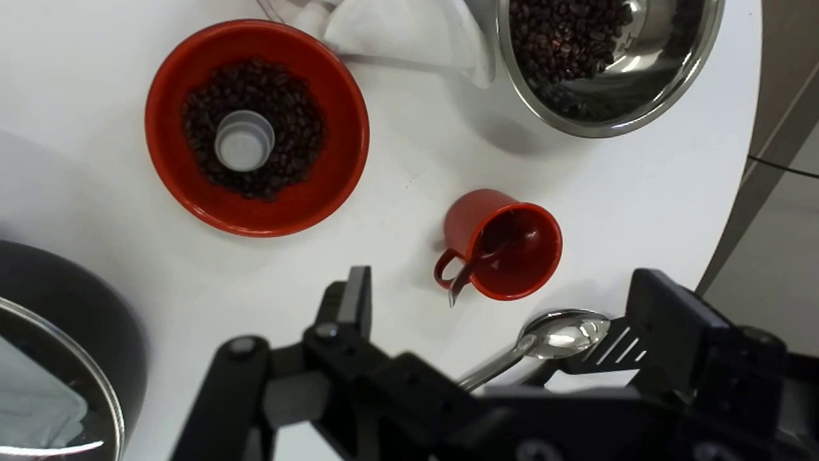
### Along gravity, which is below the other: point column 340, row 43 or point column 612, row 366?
Point column 612, row 366

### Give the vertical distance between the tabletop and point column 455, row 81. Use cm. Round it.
Around 0 cm

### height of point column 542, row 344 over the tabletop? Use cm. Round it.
Around 2 cm

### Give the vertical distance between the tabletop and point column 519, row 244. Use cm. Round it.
Around 3 cm

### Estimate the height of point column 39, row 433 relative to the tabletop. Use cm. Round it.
Around 2 cm

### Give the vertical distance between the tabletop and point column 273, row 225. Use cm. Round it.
Around 5 cm

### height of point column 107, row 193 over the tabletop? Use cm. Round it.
Around 0 cm

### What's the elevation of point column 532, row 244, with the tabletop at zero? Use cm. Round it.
Around 5 cm

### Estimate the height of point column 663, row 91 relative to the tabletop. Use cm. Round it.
Around 8 cm

